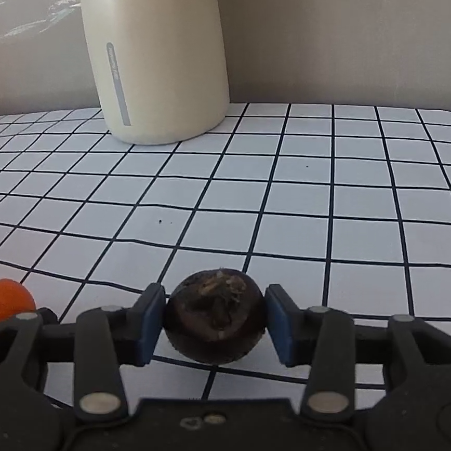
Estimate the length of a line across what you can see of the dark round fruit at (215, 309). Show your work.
Actual span ≈ 3.4 cm
Opposite edges: (215, 269), (215, 365)
Apparent span = 365 - 269 = 96 px
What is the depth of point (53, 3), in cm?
45.3
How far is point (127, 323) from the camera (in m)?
0.102
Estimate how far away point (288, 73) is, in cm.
42.9
